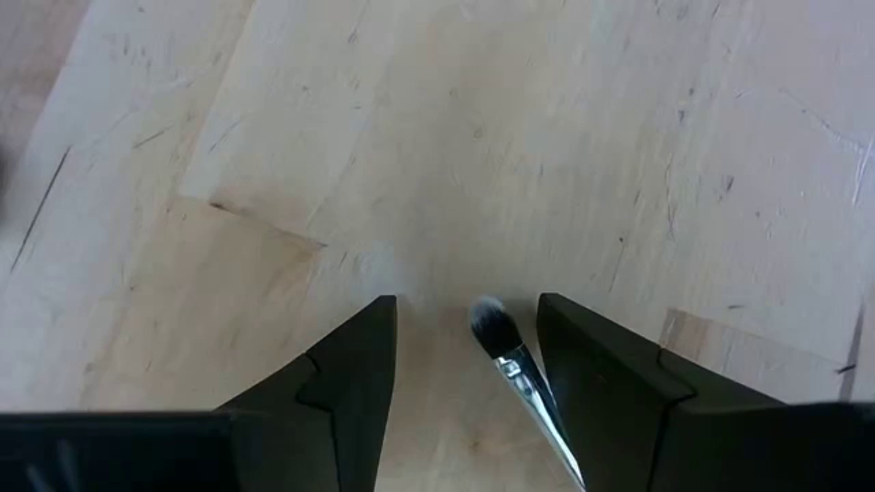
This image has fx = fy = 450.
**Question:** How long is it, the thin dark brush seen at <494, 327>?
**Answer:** about 0.6 inches

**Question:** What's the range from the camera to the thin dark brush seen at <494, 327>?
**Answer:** about 4.3 inches

